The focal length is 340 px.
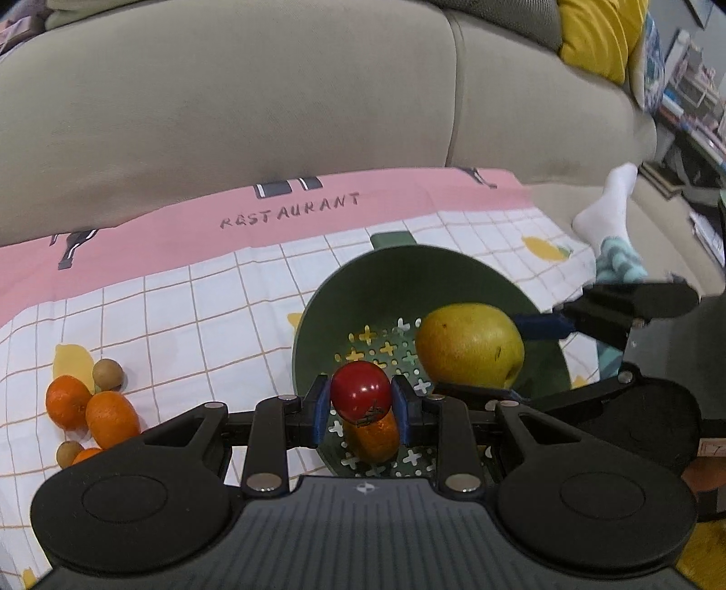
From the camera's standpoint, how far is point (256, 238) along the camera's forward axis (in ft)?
1.101

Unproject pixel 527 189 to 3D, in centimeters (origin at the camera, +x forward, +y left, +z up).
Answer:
(50.1, -27.4, 19.2)

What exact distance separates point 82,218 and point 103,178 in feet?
0.208

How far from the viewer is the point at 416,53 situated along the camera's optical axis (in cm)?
38.3

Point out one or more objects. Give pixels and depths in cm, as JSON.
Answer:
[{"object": "pear", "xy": [469, 345], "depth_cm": 17.1}, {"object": "green strainer bowl", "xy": [399, 277], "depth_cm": 25.8}, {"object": "checked cloth", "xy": [181, 309], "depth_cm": 27.0}, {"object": "orange", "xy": [373, 437], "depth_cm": 20.2}, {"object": "small red tomato", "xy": [360, 396], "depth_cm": 14.4}]

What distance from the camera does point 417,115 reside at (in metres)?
0.437

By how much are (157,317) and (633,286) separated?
1.178 ft

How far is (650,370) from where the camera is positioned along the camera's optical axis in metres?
0.098

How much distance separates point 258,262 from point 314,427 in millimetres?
242

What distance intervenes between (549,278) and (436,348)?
0.291 meters

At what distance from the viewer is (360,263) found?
22.8 cm

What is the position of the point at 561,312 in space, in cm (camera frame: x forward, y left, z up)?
(17.9, -11.7, -0.6)

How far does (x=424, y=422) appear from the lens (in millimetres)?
104

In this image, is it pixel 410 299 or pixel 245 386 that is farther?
pixel 410 299

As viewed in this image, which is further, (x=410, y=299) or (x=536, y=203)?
(x=536, y=203)

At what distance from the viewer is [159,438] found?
72 millimetres

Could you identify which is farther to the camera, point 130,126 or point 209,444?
point 130,126

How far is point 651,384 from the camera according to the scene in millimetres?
95
